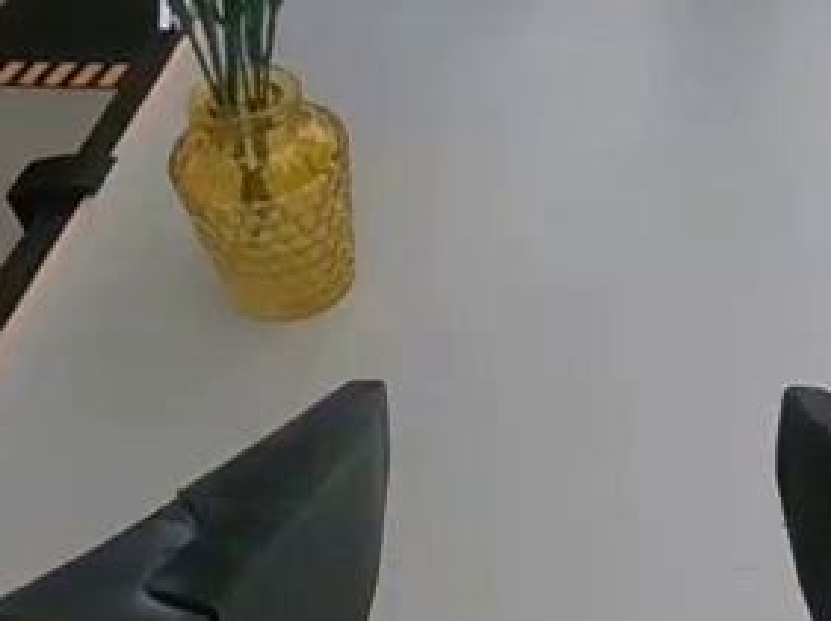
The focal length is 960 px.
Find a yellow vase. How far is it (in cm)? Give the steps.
Position in the image: (264, 161)
Edges: (190, 215), (346, 181)
Span in the image = sqrt((346 - 190)^2 + (215 - 181)^2) = 160 px
Actual span: about 6.5 cm
Distance from the camera = focal length * actual span / span in the image = 960 * 6.5 / 160 = 39.0 cm
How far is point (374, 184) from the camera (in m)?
0.490
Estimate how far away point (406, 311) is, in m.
0.424
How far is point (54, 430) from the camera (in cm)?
38.6
